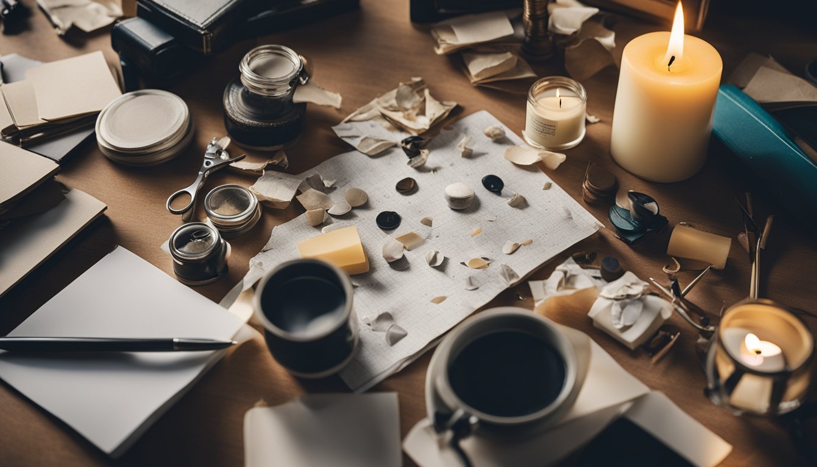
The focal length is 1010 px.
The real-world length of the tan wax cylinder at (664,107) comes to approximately 11 centimetres.
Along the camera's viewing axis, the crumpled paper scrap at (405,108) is 81 centimetres out.
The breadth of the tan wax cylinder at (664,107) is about 7 centimetres.
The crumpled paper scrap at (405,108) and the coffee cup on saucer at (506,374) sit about 28 centimetres from each other.
